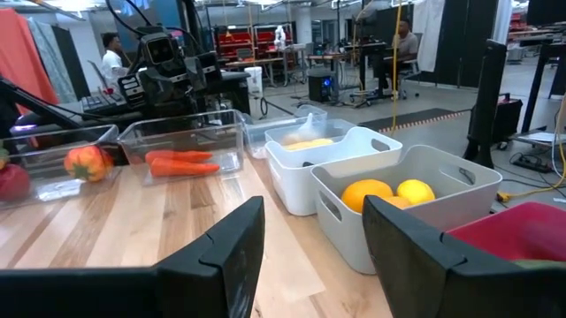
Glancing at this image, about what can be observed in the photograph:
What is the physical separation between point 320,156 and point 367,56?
5.092 m

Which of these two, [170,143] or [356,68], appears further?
[356,68]

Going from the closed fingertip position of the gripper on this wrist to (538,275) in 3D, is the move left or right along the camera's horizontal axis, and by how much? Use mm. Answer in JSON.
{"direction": "right", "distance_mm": 24}

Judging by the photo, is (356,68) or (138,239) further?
(356,68)

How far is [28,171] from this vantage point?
21.43 inches

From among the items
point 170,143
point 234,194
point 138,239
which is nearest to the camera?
point 138,239

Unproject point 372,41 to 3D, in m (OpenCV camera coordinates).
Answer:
(1.450, -2.013, 4.814)

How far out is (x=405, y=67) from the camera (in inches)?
206.50

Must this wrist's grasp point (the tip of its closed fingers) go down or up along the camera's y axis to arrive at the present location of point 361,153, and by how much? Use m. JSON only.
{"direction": "up", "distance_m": 0.033}

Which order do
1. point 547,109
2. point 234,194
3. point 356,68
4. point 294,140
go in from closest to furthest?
point 234,194, point 294,140, point 547,109, point 356,68

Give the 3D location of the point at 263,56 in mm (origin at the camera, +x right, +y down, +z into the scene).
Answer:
(-408, -1839, 5085)

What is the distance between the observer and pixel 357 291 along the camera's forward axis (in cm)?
28.5

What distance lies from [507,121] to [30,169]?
11.712 feet

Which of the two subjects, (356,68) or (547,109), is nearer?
(547,109)

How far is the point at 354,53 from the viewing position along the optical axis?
4.898 m

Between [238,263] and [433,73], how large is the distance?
668.3 centimetres

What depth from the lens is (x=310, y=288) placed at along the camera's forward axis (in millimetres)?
292

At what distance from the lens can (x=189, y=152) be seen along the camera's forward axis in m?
0.573

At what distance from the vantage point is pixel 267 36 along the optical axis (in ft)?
16.384

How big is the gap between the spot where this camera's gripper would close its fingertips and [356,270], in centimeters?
23.4

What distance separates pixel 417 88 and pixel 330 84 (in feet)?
6.835

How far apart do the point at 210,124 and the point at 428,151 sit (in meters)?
0.478

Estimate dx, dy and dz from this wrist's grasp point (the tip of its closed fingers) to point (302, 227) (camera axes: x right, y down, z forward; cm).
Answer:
(1.1, 7.2, 28.3)

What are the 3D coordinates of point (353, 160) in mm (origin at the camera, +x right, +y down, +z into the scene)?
(94, -1, 404)

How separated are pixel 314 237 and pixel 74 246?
12.59 inches

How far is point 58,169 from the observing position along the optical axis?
562 mm

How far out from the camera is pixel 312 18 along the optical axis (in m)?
4.979
